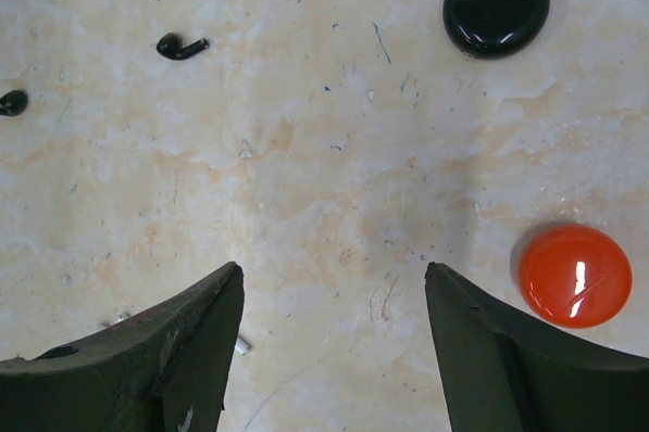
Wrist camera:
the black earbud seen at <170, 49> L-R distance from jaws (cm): left: 10.5
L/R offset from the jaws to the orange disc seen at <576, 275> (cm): right: 10.9
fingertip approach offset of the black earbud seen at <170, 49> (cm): 16.4
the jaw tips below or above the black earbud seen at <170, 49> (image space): below
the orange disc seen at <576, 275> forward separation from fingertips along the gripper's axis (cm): 2.2
